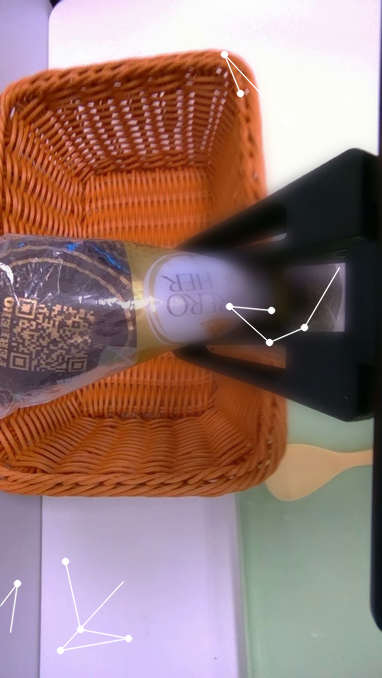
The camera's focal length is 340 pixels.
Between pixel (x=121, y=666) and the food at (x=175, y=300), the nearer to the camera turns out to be the food at (x=175, y=300).
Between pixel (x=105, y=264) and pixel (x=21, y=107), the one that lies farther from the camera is pixel (x=21, y=107).
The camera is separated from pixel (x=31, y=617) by 10.7 inches.
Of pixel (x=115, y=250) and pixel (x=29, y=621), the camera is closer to pixel (x=115, y=250).
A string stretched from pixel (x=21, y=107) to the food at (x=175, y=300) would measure 10.5 inches.
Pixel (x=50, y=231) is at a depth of 11.1 inches.
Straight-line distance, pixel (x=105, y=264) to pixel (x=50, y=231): 9.2 inches.
